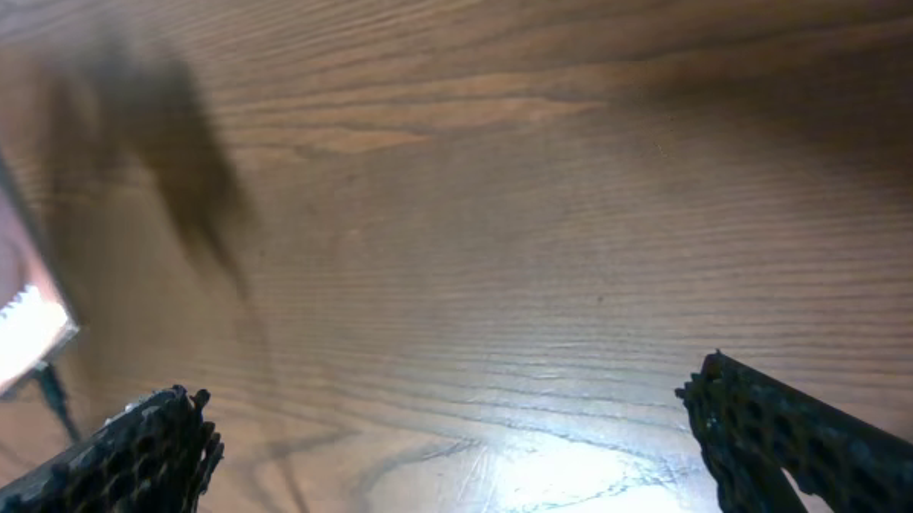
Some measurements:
Input: How far sideways must you move the gripper to be aligned with the phone at column 6, row 304?
Output: Left: 9.4 inches
Input: How much approach distance remains between the fingertips and the phone at column 6, row 304?
Output: ~6.4 inches
